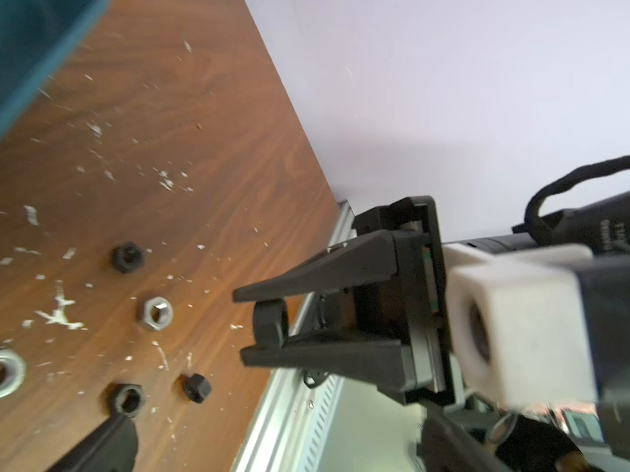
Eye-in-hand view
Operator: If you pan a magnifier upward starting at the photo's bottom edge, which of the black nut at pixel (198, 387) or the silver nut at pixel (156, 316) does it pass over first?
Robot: The black nut.
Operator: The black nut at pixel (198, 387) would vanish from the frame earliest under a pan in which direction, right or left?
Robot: Right.
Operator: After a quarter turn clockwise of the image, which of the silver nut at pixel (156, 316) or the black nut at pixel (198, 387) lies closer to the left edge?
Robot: The black nut.
